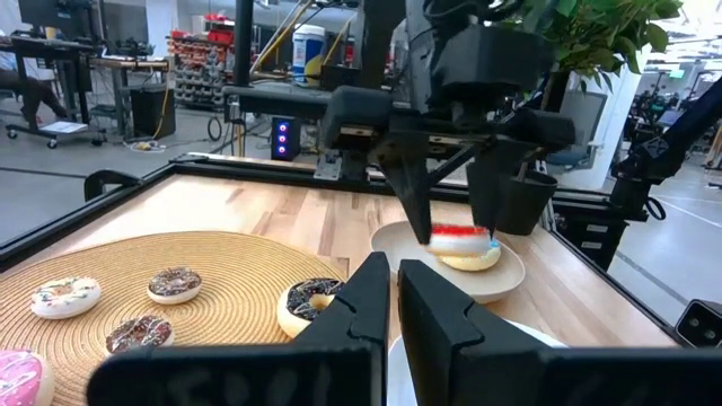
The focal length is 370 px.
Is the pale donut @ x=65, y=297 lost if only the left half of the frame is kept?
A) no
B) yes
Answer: A
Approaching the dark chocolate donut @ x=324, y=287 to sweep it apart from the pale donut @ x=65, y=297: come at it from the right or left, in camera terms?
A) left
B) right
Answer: A
